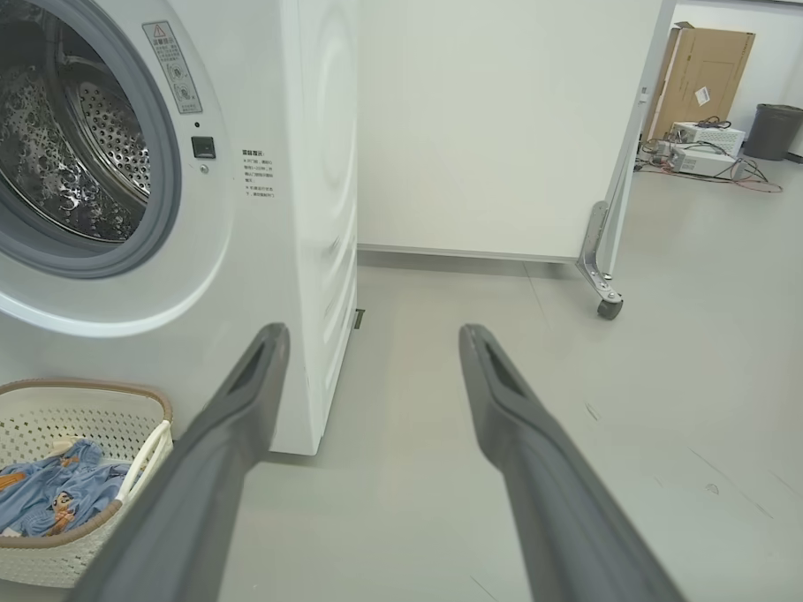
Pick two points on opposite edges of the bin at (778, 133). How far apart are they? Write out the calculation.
Actual span: about 22.4 cm
Endpoints: (753, 125), (794, 138)
Span in the image = sqrt((794 - 753)^2 + (138 - 125)^2) = 43 px
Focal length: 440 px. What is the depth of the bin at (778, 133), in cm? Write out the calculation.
Distance = focal length * actual span / span in the image = 440 * 22.4 / 43 = 229.2 cm
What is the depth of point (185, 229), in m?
0.498
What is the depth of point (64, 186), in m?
0.686
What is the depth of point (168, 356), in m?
0.583
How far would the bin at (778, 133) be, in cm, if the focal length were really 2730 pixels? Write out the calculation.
Distance = focal length * actual span / span in the image = 2730 * 22.4 / 43 = 1422.1 cm
